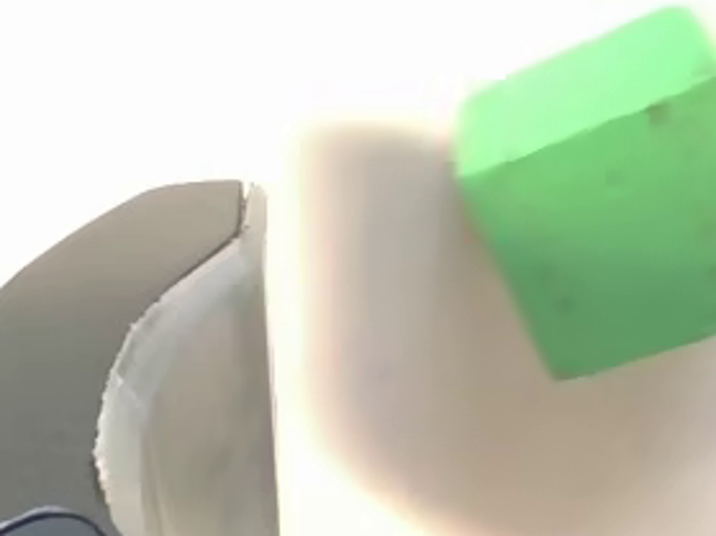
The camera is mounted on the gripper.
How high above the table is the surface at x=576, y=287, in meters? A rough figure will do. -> Roughly 0.04 metres
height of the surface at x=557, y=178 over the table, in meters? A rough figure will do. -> Roughly 0.03 metres
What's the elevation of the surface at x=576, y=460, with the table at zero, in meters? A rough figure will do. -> Roughly 0.00 metres
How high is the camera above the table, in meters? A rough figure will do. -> Roughly 0.18 metres
